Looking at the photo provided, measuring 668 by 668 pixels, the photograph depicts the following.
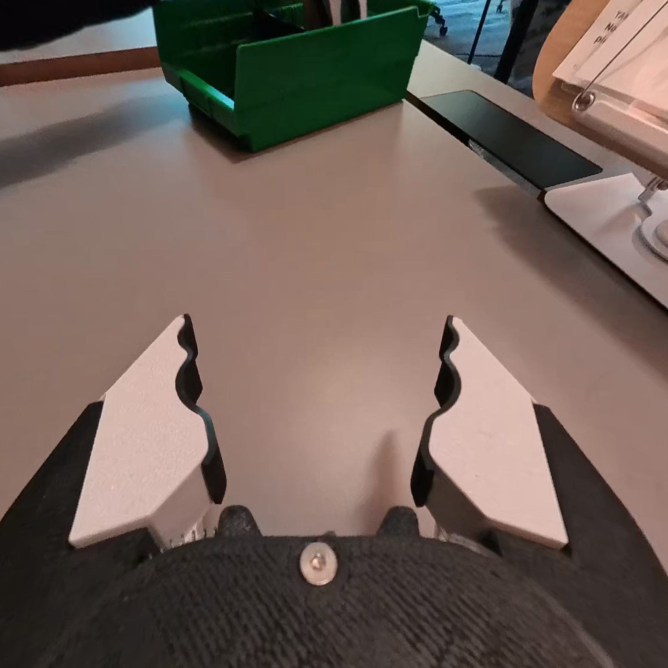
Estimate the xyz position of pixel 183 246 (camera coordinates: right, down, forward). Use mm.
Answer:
(-140, -81, 293)

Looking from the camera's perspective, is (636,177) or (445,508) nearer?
(445,508)

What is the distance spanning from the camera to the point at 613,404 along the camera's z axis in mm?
223

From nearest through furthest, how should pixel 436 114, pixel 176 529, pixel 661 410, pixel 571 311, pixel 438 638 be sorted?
pixel 438 638 → pixel 176 529 → pixel 661 410 → pixel 571 311 → pixel 436 114

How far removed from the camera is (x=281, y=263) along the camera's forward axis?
0.286 meters

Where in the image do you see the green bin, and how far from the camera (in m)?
(308, 76), 0.364 m

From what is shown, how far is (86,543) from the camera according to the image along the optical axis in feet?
0.174

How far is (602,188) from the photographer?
0.365 metres

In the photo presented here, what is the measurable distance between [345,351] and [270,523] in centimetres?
11.9

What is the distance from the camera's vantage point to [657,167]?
22.3 centimetres

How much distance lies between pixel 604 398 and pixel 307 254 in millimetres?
246

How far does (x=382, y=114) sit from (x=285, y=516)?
1.664ft

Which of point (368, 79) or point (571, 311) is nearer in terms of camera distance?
point (571, 311)

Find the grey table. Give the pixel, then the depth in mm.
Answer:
(267,247), 297 mm

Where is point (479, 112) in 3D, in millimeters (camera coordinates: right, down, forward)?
(204, -314, 474)

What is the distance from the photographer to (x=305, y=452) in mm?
194

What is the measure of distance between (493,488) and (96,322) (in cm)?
28.1

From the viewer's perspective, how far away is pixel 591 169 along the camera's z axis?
393mm

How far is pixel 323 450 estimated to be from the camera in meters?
0.195
